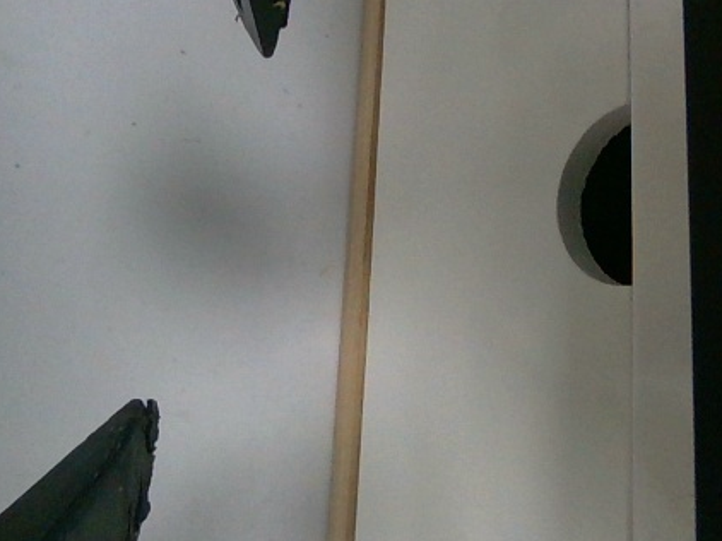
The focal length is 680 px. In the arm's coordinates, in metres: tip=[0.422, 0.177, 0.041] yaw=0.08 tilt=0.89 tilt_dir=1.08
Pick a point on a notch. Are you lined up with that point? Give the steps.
Notch: pixel (603, 201)
Spot straight below the gripper: (140, 387)
Gap right in the image ≈ 0.067 m
Gap up in the image ≈ 0.045 m
Image right, in the arm's axes = (cos(yaw), sin(yaw)) = (cos(0.08), sin(0.08)) = (0.997, 0.080)
Image up, in the arm's axes = (-sin(yaw), cos(yaw)) = (-0.080, 0.997)
Move = gap right × image right + gap up × image up = 0.067 × (0.997, 0.080) + 0.045 × (-0.080, 0.997) = (0.063, 0.050) m
New position = tip + move = (0.422, 0.177) + (0.063, 0.050) = (0.485, 0.227) m
Length of the move = √(0.063² + 0.050²) = 0.080 m
Lined up (within 0.02 m)? 0.080 ≥ 0.02, so no
